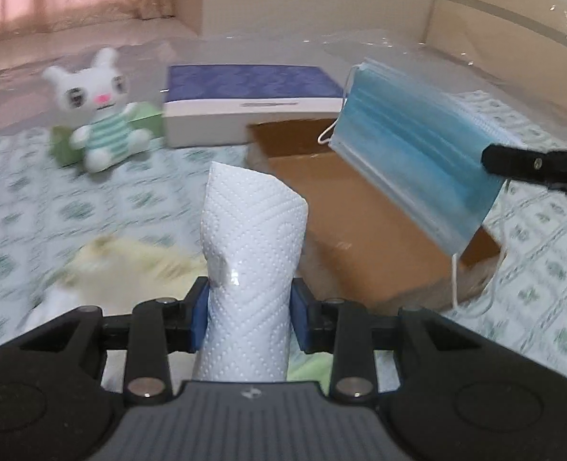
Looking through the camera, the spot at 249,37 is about 117.1cm away.
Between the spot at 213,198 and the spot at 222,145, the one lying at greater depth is the spot at 222,145.
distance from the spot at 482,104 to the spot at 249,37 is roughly 85.4cm
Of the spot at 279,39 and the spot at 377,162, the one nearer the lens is the spot at 377,162.
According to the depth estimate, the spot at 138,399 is 5.8cm from the camera.
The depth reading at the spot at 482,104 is 94.9cm.
